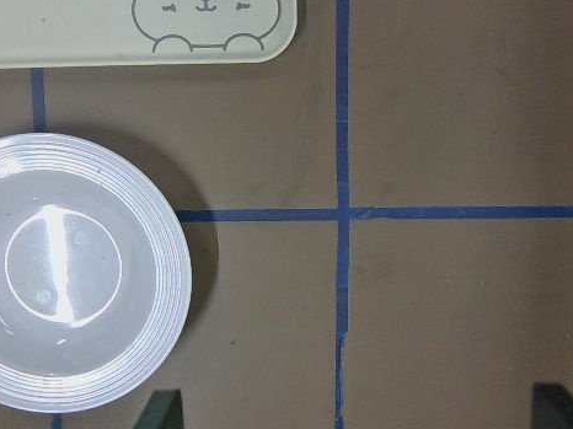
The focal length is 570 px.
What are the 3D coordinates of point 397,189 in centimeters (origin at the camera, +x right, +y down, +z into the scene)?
(9.2, -2.0, 46.8)

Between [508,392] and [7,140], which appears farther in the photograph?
[508,392]

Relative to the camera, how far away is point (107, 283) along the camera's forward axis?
1.578 ft

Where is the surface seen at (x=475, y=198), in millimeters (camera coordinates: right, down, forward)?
(156, -13, 468)

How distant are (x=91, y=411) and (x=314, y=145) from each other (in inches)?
11.80

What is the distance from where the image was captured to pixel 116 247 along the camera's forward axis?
47.5cm

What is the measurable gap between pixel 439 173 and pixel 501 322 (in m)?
0.140

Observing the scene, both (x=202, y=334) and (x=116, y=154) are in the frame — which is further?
(x=202, y=334)

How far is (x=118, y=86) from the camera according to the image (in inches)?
18.04

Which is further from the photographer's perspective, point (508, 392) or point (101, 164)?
point (508, 392)

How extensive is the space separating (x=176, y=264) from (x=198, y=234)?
3.6 centimetres

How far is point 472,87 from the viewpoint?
0.452m

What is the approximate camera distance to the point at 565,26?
44.1cm

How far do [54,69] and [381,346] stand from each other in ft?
1.152

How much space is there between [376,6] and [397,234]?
0.605 feet

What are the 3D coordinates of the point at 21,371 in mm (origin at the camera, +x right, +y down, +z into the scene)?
(-214, 127, 476)

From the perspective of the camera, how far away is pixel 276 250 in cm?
47.9

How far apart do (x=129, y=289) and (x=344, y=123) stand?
0.222 metres

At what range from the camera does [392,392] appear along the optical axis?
1.638ft

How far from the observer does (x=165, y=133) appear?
0.464 metres

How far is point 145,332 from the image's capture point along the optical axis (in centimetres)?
47.2
